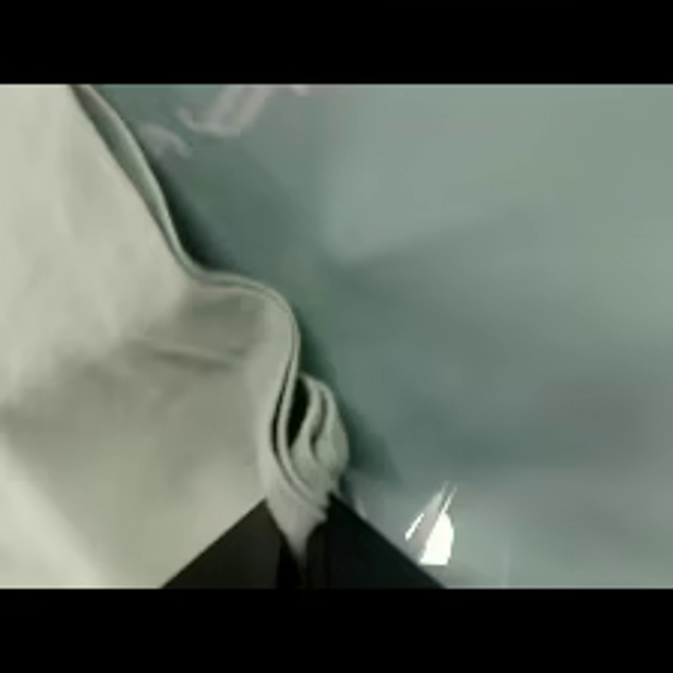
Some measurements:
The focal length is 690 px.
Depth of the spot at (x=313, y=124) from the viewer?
5.4 inches
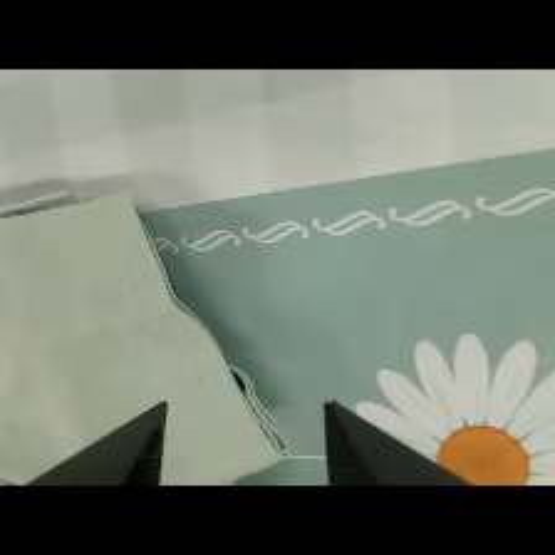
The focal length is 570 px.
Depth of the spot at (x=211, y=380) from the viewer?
11.5 inches
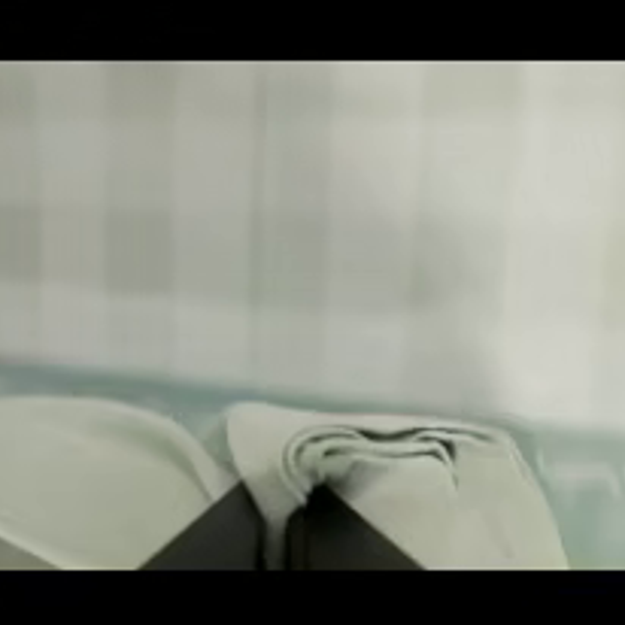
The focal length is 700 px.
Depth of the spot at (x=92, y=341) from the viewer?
14.3 inches
